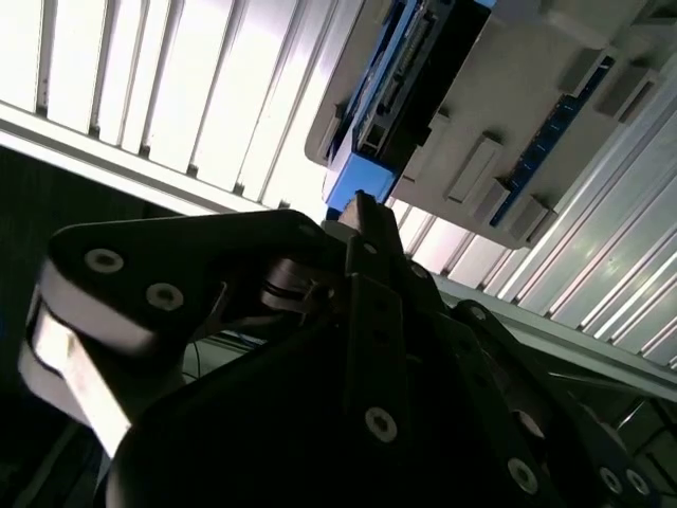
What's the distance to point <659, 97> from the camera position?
About 30.5 centimeters
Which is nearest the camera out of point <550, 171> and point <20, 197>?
Point <550, 171>
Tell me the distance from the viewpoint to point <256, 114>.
About 31.8 centimeters
